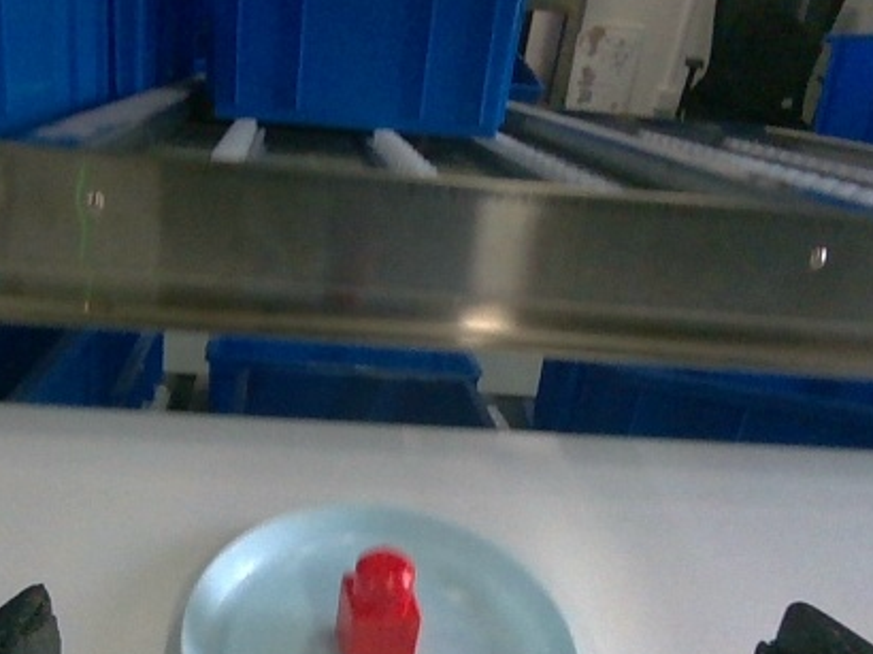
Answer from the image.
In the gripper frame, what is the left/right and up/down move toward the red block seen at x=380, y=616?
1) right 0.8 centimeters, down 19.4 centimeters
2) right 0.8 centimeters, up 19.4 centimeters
1)
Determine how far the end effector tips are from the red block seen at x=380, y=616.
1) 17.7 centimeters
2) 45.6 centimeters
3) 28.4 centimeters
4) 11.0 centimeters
3)
